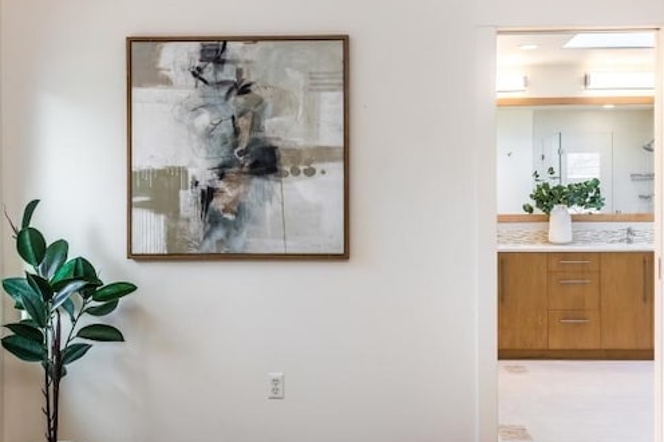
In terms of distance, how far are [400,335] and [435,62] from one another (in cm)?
127

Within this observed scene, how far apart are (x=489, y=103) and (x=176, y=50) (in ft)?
4.80

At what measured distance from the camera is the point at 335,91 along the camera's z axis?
10.2 feet

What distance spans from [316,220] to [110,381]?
4.04ft

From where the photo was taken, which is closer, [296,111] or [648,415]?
[296,111]

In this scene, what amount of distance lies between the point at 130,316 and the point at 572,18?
2.45 metres

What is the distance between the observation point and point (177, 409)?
321cm

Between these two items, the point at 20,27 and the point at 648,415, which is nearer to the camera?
the point at 20,27

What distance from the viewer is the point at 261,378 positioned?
318cm

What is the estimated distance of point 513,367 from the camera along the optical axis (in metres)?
5.09

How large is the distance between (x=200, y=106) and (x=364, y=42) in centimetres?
82

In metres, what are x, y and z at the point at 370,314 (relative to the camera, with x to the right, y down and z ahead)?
(0.18, 0.43, 3.15)

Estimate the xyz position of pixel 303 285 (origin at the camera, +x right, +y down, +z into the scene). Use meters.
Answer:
(-0.13, 0.30, 3.16)

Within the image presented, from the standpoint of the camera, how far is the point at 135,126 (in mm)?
3149

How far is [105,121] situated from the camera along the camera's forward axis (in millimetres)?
3181

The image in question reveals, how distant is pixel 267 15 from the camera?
3.11m

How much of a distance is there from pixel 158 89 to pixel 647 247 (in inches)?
152

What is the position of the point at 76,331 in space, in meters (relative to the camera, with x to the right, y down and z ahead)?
(-1.19, 0.52, 3.21)

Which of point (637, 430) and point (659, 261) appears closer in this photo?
point (659, 261)

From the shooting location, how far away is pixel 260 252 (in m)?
3.14

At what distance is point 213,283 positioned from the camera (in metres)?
3.18
